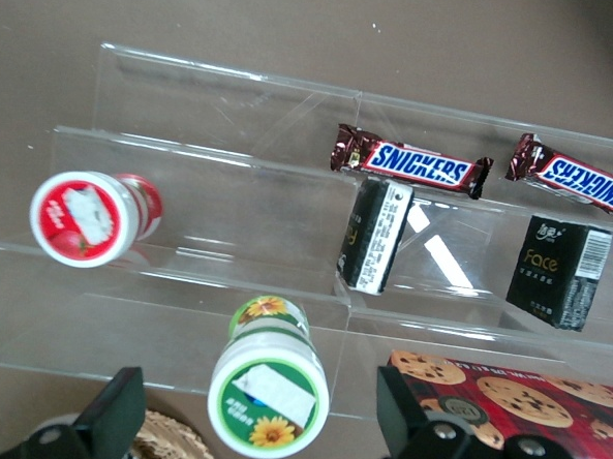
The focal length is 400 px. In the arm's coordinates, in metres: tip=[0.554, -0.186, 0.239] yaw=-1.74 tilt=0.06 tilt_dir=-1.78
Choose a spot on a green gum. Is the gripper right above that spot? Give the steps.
Green gum: at (267, 391)
Going straight down, the gripper lands at: (262, 344)
Error right in the picture: about 0.001 m
Error up in the picture: about -0.018 m
Picture right, in the arm's axes = (cos(yaw), sin(yaw)) = (cos(-1.74), sin(-1.74)) = (-0.168, -0.986)
Picture up, in the arm's axes = (-sin(yaw), cos(yaw)) = (0.986, -0.168)
Move = error right * picture right + error up * picture up = 0.001 * (-0.168, -0.986) + (-0.018) * (0.986, -0.168) = (-0.018, 0.002) m
New position = tip + move = (0.554, -0.186) + (-0.018, 0.002) = (0.536, -0.184) m
Distance to move = sqrt((-0.018)^2 + 0.002^2) = 0.018 m
Lined up (within 0.02 m)? 0.018 < 0.02, so yes
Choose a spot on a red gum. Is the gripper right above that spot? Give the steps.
Red gum: at (91, 219)
Going straight down, the gripper lands at: (262, 344)
Error right in the picture: about -0.095 m
Error up in the picture: about 0.055 m
Picture right, in the arm's axes = (cos(yaw), sin(yaw)) = (cos(-1.74), sin(-1.74)) = (-0.168, -0.986)
Picture up, in the arm's axes = (-sin(yaw), cos(yaw)) = (0.986, -0.168)
Move = error right * picture right + error up * picture up = -0.095 * (-0.168, -0.986) + 0.055 * (0.986, -0.168) = (0.070, 0.084) m
New position = tip + move = (0.554, -0.186) + (0.070, 0.084) = (0.624, -0.102) m
Distance to move = sqrt(0.070^2 + 0.084^2) = 0.109 m
Lined up (within 0.02 m)? 0.109 >= 0.02, so no
